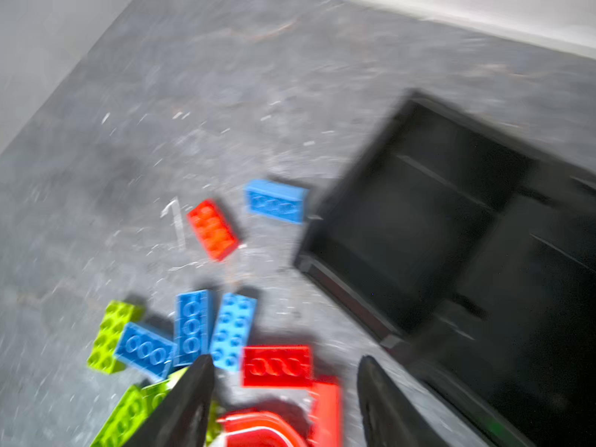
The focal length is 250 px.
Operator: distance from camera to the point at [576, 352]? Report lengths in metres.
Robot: It's about 0.209 m away.
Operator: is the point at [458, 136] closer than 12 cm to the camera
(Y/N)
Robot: N
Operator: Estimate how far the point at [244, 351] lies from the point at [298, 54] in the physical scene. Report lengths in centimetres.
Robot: ~36.4 cm
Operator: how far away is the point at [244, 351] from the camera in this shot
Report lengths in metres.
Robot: Roughly 0.232 m.
